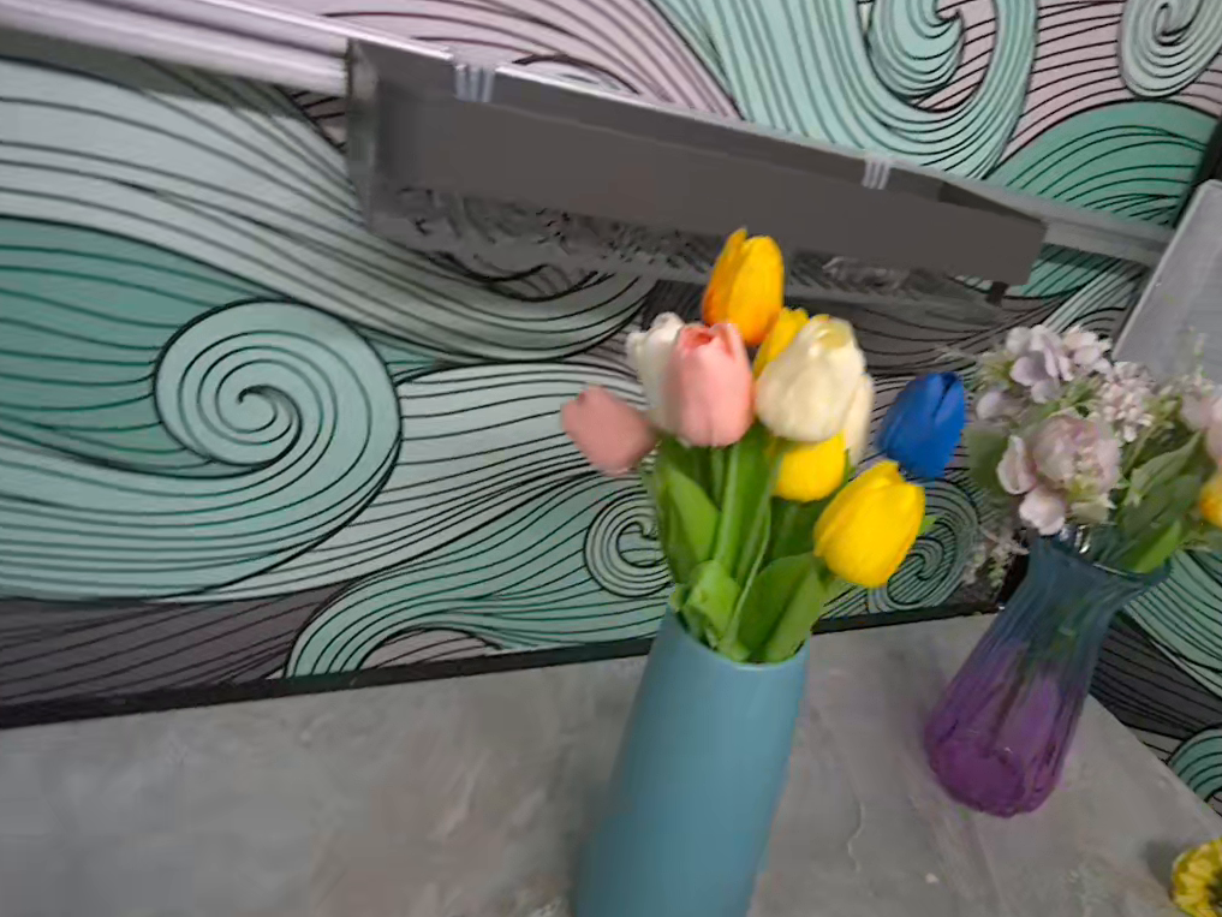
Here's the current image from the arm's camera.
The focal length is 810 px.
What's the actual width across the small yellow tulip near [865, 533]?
0.043 m
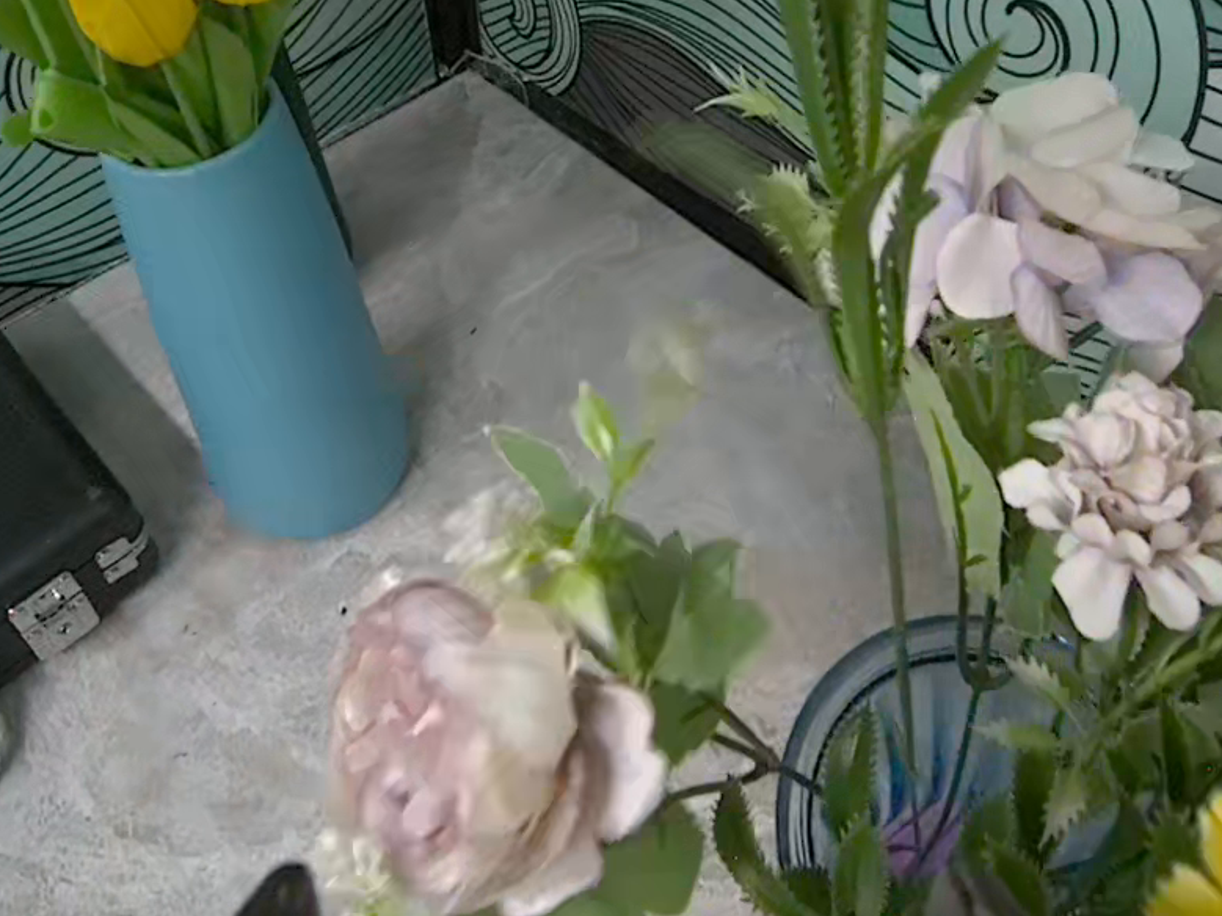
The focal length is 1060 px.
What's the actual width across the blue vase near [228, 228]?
0.086 m
